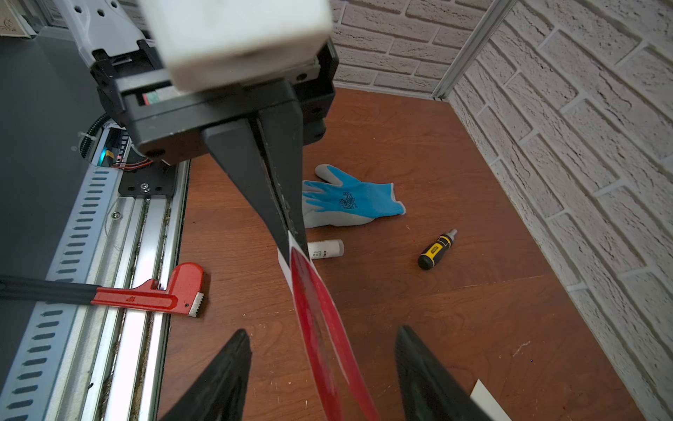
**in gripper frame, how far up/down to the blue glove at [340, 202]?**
Down 4.0 inches.

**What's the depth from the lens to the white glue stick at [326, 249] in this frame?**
Approximately 14.4 inches.

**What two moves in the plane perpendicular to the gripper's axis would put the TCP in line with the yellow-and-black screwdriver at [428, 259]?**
Right 7.2 inches / down 6.7 inches.

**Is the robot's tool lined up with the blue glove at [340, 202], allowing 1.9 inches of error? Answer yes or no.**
No.

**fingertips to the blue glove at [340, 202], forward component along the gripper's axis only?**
Approximately 12.8 inches.

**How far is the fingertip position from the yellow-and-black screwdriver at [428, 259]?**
Approximately 14.0 inches.

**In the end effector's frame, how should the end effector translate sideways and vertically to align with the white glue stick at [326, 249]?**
Right 0.4 inches / down 5.3 inches.

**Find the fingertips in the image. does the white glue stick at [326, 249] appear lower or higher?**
Higher.

